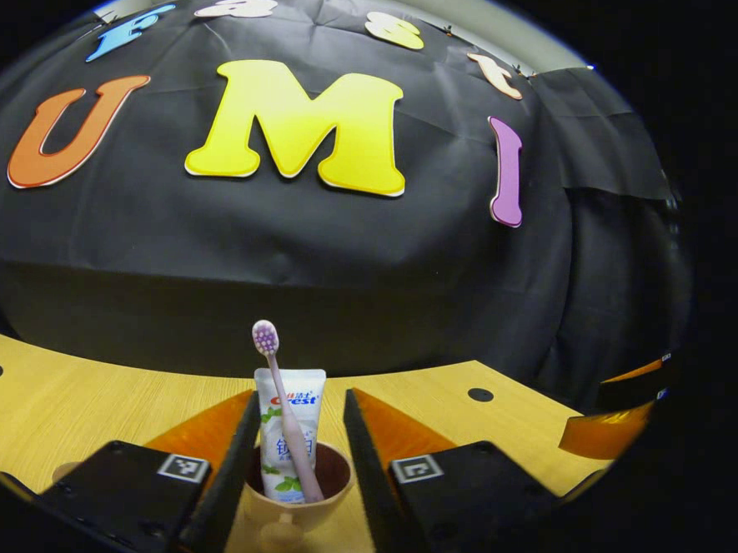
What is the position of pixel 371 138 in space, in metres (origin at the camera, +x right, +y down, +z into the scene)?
(0.019, -0.288, 0.436)

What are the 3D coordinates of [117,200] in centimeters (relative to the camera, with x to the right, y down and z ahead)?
(-39.0, -15.3, 26.8)

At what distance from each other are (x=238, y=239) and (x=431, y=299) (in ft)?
1.311

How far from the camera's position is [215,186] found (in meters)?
0.348

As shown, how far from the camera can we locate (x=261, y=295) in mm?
409

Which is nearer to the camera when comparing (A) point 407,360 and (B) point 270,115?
(B) point 270,115

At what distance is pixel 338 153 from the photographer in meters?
0.417

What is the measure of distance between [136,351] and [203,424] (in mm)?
418

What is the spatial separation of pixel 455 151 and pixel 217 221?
1.670 feet

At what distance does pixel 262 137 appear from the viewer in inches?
14.43

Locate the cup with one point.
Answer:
(291,515)

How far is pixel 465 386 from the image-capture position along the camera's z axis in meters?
0.508

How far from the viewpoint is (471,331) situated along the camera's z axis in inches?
25.24

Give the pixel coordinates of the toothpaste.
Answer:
[273, 437]

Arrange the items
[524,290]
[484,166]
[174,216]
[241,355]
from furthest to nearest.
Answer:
1. [524,290]
2. [484,166]
3. [241,355]
4. [174,216]

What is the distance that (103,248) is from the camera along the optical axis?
0.267m

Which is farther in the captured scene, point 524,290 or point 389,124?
point 524,290

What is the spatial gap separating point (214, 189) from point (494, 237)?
1.992 feet

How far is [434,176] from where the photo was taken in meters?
0.501
